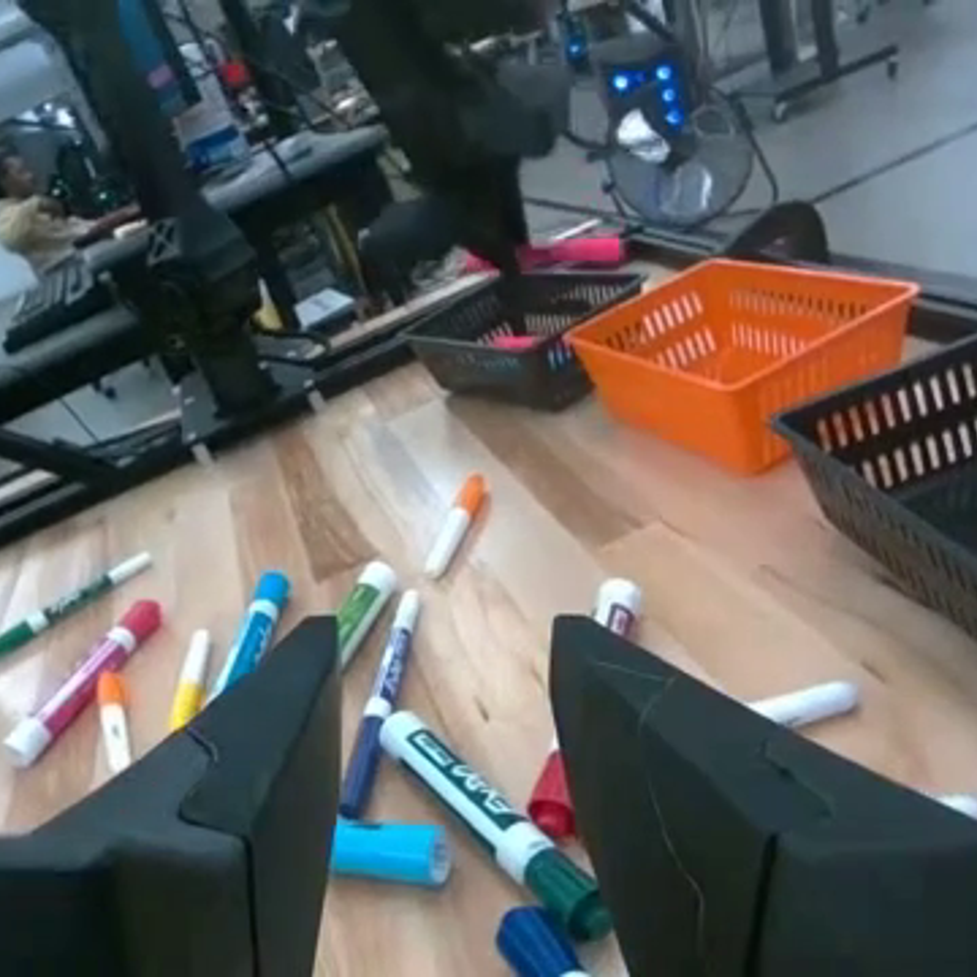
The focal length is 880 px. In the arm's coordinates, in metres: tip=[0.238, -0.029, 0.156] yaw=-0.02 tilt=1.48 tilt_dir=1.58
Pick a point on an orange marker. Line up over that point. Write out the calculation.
Orange marker: pixel (115, 720)
Going straight down, the gripper lands: below the picture
Error right in the picture ≈ -0.200 m
Error up in the picture ≈ 0.250 m
Picture right, in the arm's axes = (cos(yaw), sin(yaw)) = (cos(-0.02), sin(-0.02)) = (1.000, -0.020)
Picture up, in the arm's axes = (-sin(yaw), cos(yaw)) = (0.020, 1.000)
Move = error right · picture right + error up · picture up = -0.200 · (1.000, -0.020) + 0.250 · (0.020, 1.000) = (-0.195, 0.254) m
Goal = tip + move = (0.238, -0.029) + (-0.195, 0.254) = (0.043, 0.225) m
Distance to move = √((-0.195)² + 0.254²) = 0.320 m
Already lined up (within 0.02 m)? 0.320 ≥ 0.02, so no
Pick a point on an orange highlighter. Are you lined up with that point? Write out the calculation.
Orange highlighter: pixel (470, 500)
Going straight down, the gripper lands: below the picture
Error right in the picture ≈ -0.004 m
Error up in the picture ≈ 0.352 m
Picture right, in the arm's axes = (cos(yaw), sin(yaw)) = (cos(-0.02), sin(-0.02)) = (1.000, -0.020)
Picture up, in the arm's axes = (-sin(yaw), cos(yaw)) = (0.020, 1.000)
Move = error right · picture right + error up · picture up = -0.004 · (1.000, -0.020) + 0.352 · (0.020, 1.000) = (0.003, 0.352) m
Goal = tip + move = (0.238, -0.029) + (0.003, 0.352) = (0.241, 0.323) m
Distance to move = √(0.003² + 0.352²) = 0.352 m
Lined up (within 0.02 m)? 0.352 ≥ 0.02, so no
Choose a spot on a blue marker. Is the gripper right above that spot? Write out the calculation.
Blue marker: pixel (270, 587)
Going straight down, the gripper lands: below the picture
Error right in the picture ≈ -0.120 m
Error up in the picture ≈ 0.318 m
Picture right, in the arm's axes = (cos(yaw), sin(yaw)) = (cos(-0.02), sin(-0.02)) = (1.000, -0.020)
Picture up, in the arm's axes = (-sin(yaw), cos(yaw)) = (0.020, 1.000)
Move = error right · picture right + error up · picture up = -0.120 · (1.000, -0.020) + 0.318 · (0.020, 1.000) = (-0.114, 0.320) m
Goal = tip + move = (0.238, -0.029) + (-0.114, 0.320) = (0.124, 0.291) m
Distance to move = √((-0.114)² + 0.320²) = 0.340 m
Lined up (within 0.02 m)? 0.340 ≥ 0.02, so no
